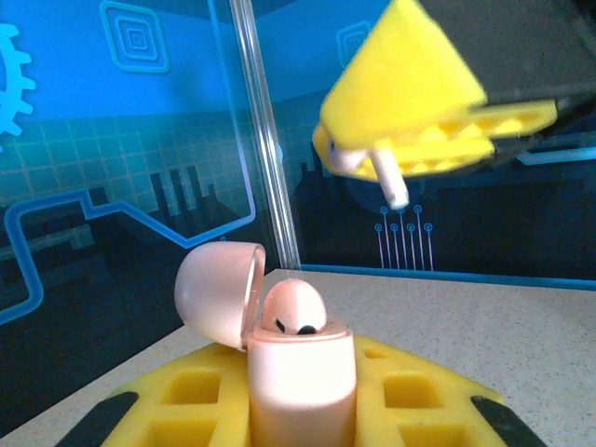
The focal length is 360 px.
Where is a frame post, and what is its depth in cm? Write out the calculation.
Position in the image: (265, 140)
Edges: (255, 136), (277, 132)
Span in the image = sqrt((277 - 255)**2 + (136 - 132)**2) = 22 px
Real span ~ 5.4 cm
Distance from the camera = focal length * real span / span in the image = 360 * 5.4 / 22 = 88.4 cm
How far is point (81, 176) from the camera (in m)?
0.568
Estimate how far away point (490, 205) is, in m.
0.664
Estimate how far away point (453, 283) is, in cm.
67.0
